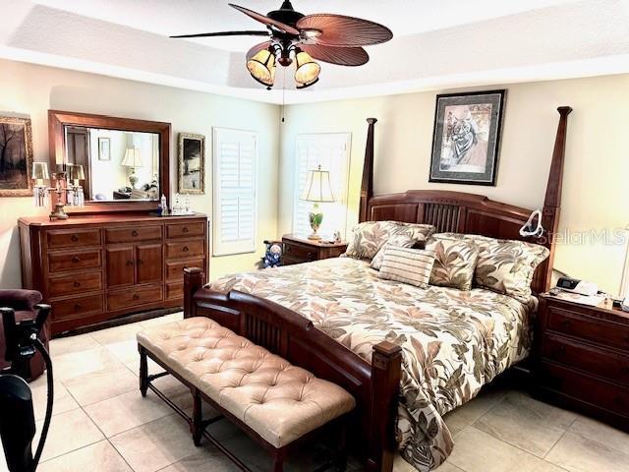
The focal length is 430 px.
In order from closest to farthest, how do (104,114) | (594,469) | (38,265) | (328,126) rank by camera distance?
1. (594,469)
2. (38,265)
3. (104,114)
4. (328,126)

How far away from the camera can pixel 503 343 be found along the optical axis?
2.79 meters

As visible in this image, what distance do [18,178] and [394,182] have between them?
3557mm

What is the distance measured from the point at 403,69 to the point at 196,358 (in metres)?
3.01

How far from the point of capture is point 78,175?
158 inches

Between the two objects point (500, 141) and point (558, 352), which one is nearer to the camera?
point (558, 352)

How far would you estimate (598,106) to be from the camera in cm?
327

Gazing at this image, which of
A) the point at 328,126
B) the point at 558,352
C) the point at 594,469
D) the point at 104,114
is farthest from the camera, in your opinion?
the point at 328,126

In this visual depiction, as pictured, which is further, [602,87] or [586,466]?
[602,87]

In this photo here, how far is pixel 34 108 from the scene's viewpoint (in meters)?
3.86

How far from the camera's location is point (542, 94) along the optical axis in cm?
354

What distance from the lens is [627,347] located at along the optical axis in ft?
8.98

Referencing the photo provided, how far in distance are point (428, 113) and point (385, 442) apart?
320cm

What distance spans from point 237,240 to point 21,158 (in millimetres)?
2482

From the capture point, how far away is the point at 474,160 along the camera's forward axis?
395cm

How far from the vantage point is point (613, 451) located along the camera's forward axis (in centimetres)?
259

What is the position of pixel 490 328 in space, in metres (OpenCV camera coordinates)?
(1.11, 0.58, 2.72)

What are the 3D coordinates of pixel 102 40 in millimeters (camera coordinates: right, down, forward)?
(-1792, -1651, 3662)

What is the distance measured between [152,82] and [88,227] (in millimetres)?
1673

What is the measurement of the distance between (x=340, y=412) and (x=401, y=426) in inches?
11.8

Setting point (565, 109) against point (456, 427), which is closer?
point (456, 427)

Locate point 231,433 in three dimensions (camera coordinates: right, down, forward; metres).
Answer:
(-0.50, 1.18, 2.60)

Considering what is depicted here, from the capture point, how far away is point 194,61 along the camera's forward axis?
14.1 ft
